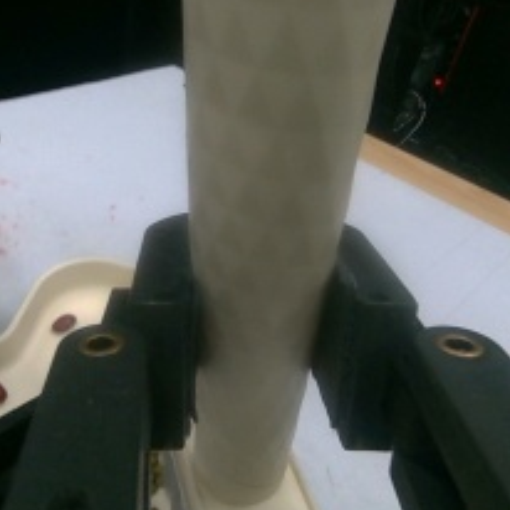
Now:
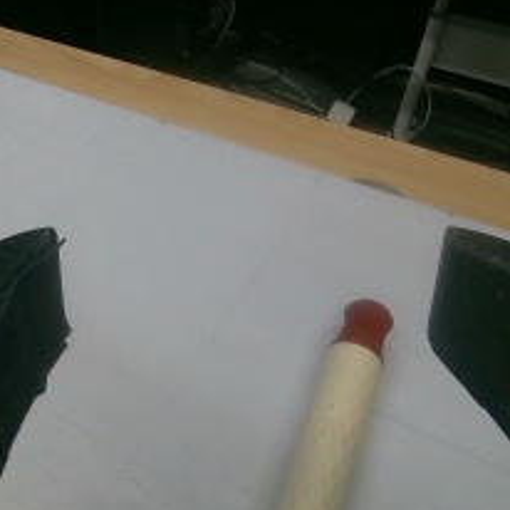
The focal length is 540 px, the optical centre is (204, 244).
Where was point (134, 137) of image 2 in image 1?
[500, 249]
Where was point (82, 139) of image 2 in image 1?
[452, 240]
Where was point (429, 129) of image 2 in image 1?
out of view
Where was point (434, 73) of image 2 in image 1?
out of view
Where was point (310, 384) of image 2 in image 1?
out of view
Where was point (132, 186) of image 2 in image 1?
out of view
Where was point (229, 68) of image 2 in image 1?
hidden
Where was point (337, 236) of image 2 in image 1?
out of view
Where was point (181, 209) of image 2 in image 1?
out of view
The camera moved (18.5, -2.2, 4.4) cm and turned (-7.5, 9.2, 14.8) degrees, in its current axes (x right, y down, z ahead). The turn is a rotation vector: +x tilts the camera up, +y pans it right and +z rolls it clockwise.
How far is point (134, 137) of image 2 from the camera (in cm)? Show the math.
In image 1: (500, 249)
Lens distortion: small
With the camera's turn undone = (500, 249) rotated by (7.5, -9.2, -14.8) degrees = (383, 119)
Shift in x = 383 - 134 = 249 px
Pixels from centre = 383 - 204 = 179 px
Depth = (focal length × move right - pixels from centre × move ahead) / shift = (540 × 18.5 - 179 × 4.4) / 249 = (9990 - 787.6) / 249 = 9202.4 / 249 = 37.0 cm
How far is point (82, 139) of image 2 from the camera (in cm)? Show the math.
In image 1: (452, 240)
Lens distortion: small
With the camera's turn undone = (452, 240) rotated by (7.5, -9.2, -14.8) degrees = (340, 122)
Shift in x = 340 - 82 = 258 px
Pixels from centre = 340 - 204 = 136 px
Depth = (focal length × move right - pixels from centre × move ahead) / shift = (540 × 18.5 - 136 × 4.4) / 258 = (9990 - 598.4) / 258 = 9391.6 / 258 = 36.4 cm
